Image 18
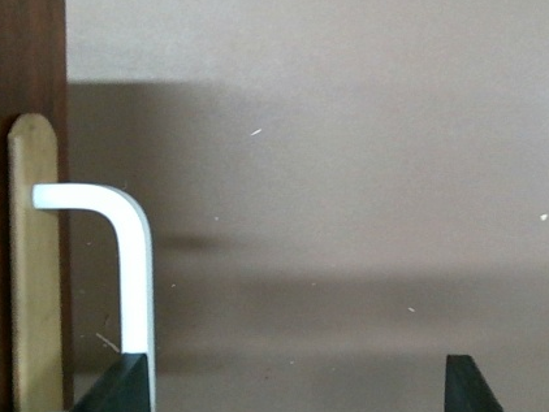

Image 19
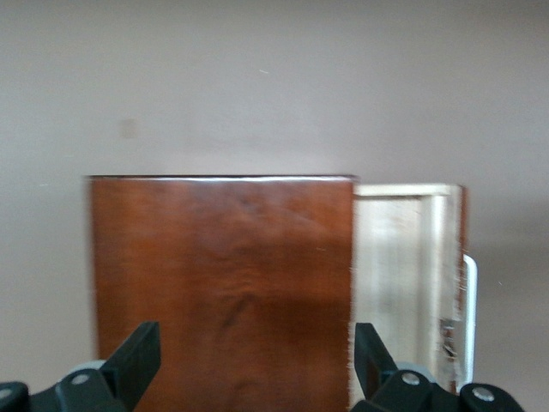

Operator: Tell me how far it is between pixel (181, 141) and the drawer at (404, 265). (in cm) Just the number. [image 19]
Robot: 36.7
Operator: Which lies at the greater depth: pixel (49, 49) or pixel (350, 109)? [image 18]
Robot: pixel (350, 109)
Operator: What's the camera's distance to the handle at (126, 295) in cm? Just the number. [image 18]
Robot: 15.6
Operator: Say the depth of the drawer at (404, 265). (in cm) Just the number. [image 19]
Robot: 40.2
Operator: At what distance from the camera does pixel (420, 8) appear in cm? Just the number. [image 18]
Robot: 29.7
